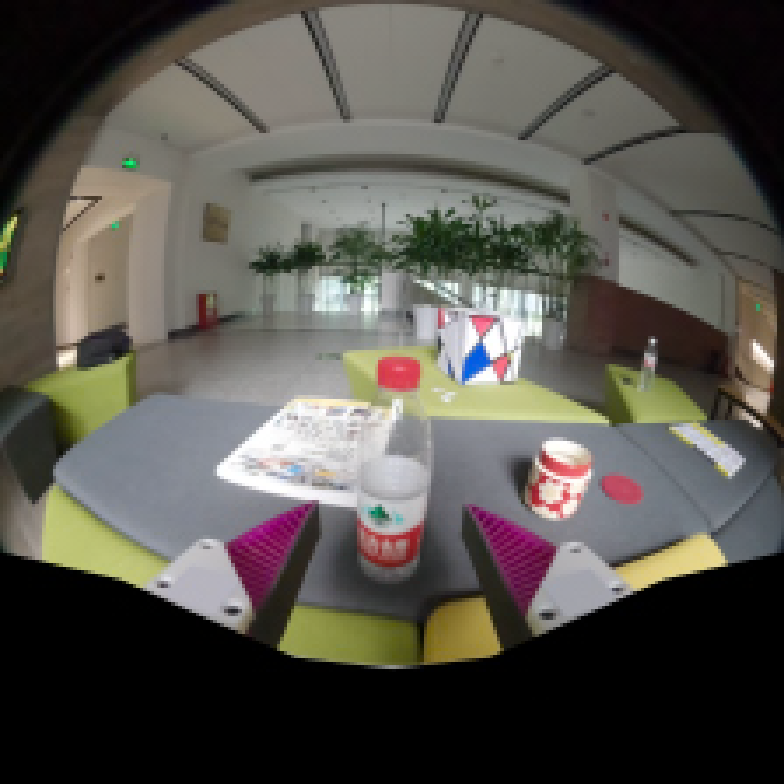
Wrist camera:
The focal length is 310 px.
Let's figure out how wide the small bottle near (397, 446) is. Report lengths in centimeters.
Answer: 5.5
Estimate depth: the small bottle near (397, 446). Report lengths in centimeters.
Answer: 22.2
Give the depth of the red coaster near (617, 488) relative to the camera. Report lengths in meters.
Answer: 0.406
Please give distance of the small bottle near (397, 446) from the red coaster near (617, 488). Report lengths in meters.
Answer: 0.451
